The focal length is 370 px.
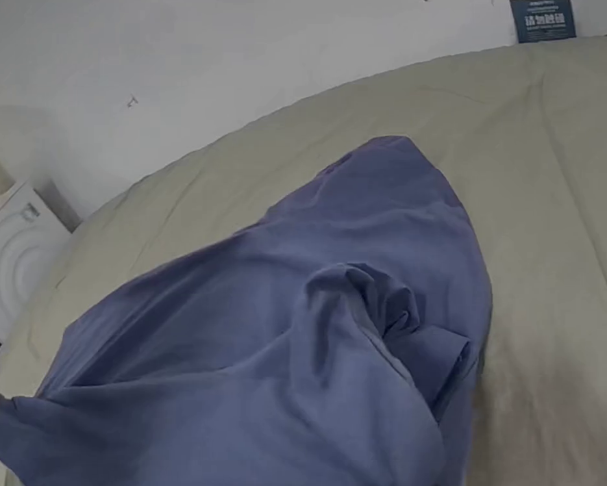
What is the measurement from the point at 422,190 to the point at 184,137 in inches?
44.98

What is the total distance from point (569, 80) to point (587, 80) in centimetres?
2.9

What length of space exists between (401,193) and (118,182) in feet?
4.719

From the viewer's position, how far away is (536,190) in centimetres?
28.7

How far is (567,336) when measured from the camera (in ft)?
0.582

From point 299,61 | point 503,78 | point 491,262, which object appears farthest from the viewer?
point 299,61

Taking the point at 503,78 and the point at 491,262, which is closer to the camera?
the point at 491,262

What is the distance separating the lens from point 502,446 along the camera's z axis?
15.1 cm

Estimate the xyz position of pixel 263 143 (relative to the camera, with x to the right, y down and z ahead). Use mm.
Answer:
(-89, -210, 779)

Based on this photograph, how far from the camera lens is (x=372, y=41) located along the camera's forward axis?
0.973m

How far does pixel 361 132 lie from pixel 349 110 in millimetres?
161

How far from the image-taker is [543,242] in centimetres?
24.0

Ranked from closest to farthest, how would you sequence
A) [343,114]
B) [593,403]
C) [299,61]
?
[593,403]
[343,114]
[299,61]

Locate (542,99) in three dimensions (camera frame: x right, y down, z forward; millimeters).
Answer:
(306, -220, 421)

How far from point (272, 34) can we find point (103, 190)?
950mm

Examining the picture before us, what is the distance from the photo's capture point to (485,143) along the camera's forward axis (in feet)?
1.252

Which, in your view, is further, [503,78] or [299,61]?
[299,61]

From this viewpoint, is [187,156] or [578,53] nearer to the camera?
[578,53]

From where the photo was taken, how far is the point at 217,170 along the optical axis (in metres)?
0.785

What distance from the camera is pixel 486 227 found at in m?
0.280

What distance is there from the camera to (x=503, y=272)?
0.237m

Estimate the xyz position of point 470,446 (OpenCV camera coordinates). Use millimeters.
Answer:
(87, 108, 161)

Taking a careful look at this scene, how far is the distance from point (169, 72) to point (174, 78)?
0.094 ft
